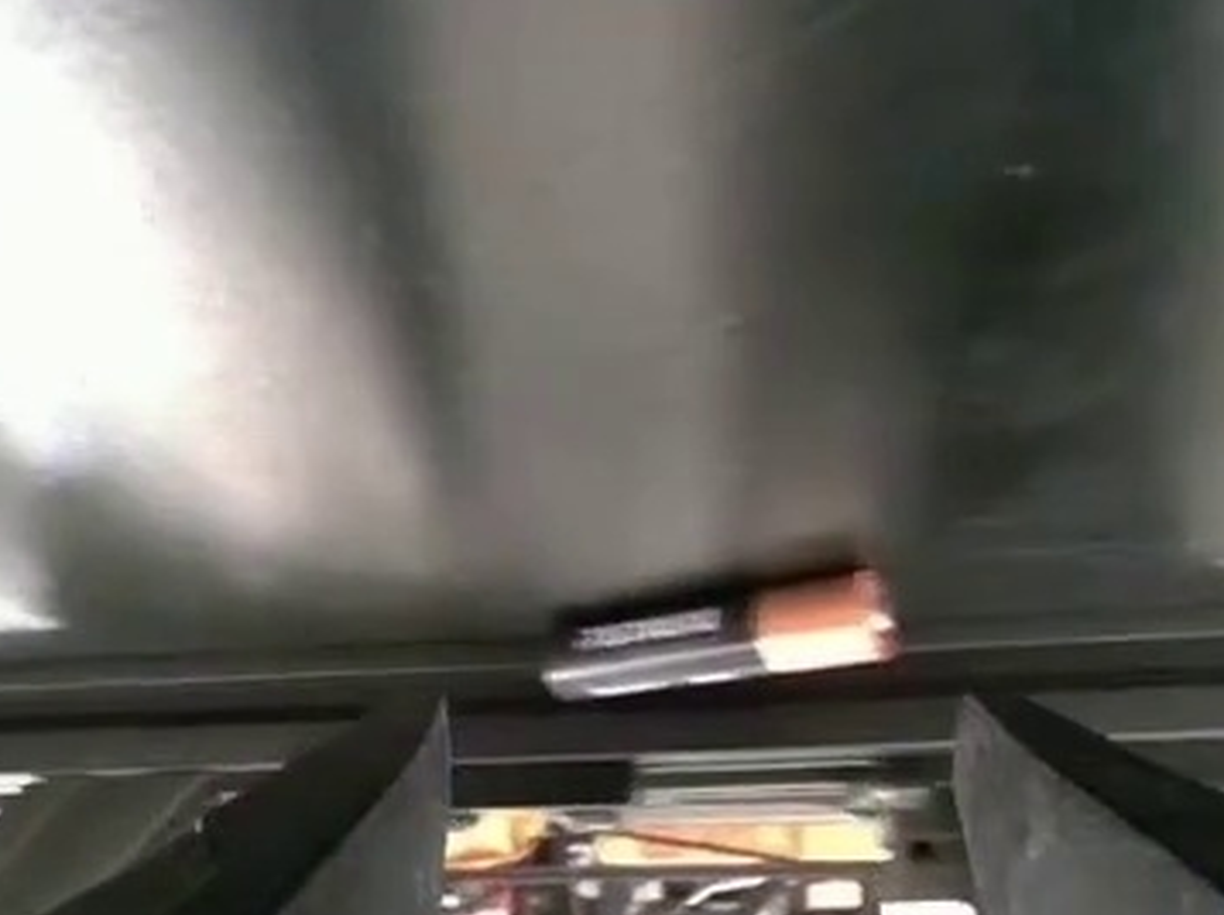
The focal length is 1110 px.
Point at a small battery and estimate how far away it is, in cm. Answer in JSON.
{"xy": [797, 628], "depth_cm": 12.8}
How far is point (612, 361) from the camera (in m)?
0.09
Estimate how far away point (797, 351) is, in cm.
8.3
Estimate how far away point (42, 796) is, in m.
0.16
